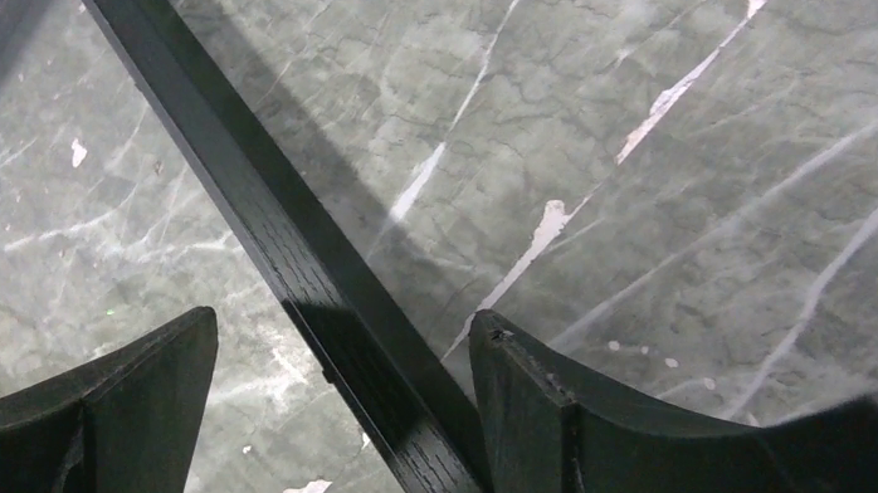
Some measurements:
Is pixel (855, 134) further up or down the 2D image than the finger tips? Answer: Pixel (855, 134) is further up in the 2D image.
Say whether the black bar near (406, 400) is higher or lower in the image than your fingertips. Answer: The black bar near (406, 400) is lower in the image.
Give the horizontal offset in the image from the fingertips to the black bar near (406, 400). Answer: About 1.8 centimeters right, I think.
